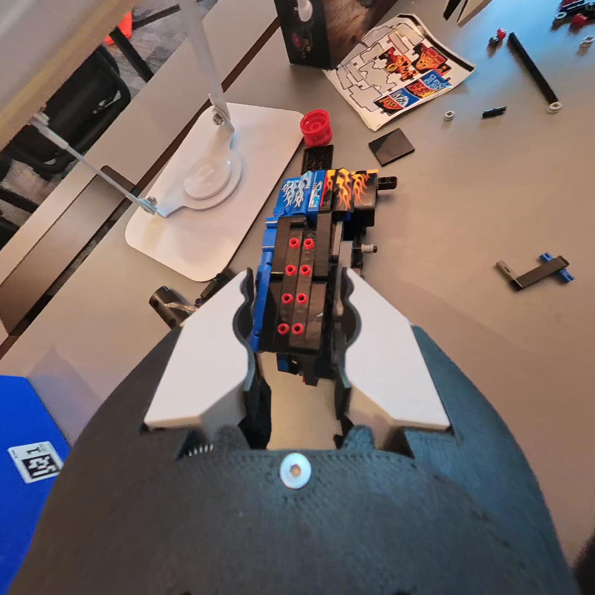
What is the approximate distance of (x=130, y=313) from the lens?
10.98 inches

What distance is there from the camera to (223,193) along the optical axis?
28.1 cm

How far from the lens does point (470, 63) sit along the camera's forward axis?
0.241 metres

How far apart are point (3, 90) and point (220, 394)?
0.197 meters

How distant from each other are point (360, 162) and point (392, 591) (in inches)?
11.15

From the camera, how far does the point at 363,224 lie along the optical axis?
184 millimetres

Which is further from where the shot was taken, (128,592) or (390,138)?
(390,138)

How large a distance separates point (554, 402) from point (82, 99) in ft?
4.904

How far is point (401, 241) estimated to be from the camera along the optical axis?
214 mm

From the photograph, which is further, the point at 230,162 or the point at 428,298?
the point at 230,162

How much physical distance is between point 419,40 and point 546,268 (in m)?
0.280

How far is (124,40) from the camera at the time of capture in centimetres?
132.7

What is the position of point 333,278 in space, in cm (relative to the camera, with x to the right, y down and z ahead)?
(2.2, -1.1, 15.0)

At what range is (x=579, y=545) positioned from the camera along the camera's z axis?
137 mm

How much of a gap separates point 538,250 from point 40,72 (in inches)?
13.09

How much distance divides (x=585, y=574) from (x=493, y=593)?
18.4 centimetres

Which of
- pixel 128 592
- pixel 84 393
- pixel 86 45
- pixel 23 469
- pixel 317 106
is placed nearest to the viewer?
pixel 128 592

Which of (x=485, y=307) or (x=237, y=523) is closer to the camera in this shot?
(x=237, y=523)

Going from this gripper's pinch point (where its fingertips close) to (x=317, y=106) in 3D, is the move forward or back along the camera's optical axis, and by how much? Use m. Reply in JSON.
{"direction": "forward", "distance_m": 0.138}

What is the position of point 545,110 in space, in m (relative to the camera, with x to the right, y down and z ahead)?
(0.210, -0.158, 0.211)

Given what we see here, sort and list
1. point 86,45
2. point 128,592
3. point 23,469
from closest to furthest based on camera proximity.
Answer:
point 128,592 → point 86,45 → point 23,469

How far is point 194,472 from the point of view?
1.93 inches

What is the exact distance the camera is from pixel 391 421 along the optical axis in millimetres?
62

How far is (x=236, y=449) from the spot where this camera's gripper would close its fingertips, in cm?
10.9

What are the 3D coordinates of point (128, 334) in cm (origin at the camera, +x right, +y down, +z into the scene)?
(-18.4, 4.0, 27.1)

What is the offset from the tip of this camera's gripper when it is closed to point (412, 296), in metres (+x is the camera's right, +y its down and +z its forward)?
(0.092, 0.015, 0.048)

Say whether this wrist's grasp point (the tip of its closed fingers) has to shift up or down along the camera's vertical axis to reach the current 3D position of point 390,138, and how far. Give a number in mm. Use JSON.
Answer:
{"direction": "up", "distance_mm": 141}
